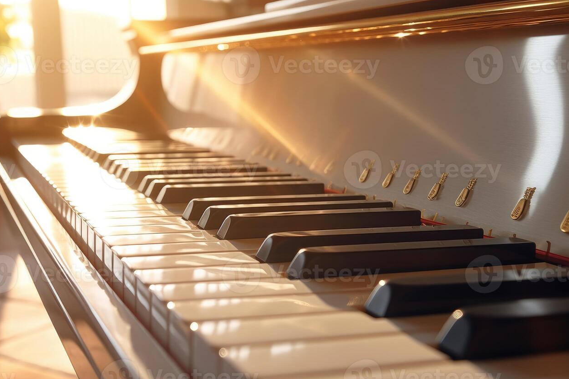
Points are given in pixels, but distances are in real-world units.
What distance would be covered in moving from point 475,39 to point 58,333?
91 centimetres

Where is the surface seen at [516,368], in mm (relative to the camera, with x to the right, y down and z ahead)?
(165, 127, 442)

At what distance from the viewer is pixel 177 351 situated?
552 millimetres

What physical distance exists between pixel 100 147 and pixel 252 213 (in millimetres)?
1039

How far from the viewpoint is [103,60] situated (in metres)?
5.82

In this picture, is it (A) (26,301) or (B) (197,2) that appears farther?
(B) (197,2)

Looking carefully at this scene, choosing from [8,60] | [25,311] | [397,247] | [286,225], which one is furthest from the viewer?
[8,60]

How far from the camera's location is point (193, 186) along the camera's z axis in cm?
119

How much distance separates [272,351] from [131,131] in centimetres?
206

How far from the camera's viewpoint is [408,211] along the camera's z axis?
36.5 inches

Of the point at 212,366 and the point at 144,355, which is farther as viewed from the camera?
the point at 144,355

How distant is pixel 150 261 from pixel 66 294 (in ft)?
1.04

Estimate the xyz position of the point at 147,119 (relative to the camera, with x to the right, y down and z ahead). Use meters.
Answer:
(-0.56, -0.28, 2.49)

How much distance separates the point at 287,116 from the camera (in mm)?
1468

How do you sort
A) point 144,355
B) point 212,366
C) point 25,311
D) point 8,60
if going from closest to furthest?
point 212,366 < point 144,355 < point 25,311 < point 8,60

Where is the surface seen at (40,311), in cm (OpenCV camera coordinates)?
(-106, 53, 267)

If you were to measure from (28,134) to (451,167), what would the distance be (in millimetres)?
1904

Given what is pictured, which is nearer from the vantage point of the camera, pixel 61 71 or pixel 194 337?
pixel 194 337

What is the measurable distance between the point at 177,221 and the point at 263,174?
1.36 feet

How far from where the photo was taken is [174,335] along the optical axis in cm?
56

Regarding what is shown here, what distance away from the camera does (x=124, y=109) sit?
8.14 feet

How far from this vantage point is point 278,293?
616 millimetres

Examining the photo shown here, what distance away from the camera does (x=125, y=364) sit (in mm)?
598
